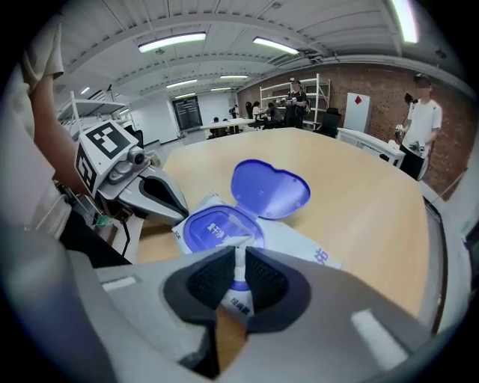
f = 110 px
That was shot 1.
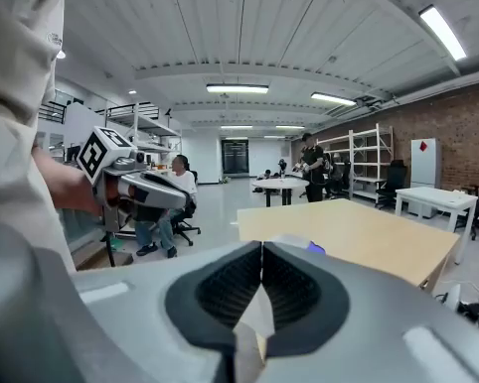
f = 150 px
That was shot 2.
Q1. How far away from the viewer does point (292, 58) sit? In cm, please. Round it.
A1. around 181 cm

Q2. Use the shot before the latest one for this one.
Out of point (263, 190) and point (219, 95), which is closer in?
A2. point (263, 190)

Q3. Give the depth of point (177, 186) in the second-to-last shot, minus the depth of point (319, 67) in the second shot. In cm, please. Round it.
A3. -171 cm

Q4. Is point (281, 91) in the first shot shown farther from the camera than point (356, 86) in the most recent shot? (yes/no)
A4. yes

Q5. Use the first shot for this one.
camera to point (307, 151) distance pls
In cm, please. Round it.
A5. around 41 cm

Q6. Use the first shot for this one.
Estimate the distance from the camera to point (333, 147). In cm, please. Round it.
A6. around 45 cm

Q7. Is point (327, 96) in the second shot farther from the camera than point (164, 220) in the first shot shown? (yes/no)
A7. yes

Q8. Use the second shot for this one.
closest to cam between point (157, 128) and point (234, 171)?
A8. point (157, 128)

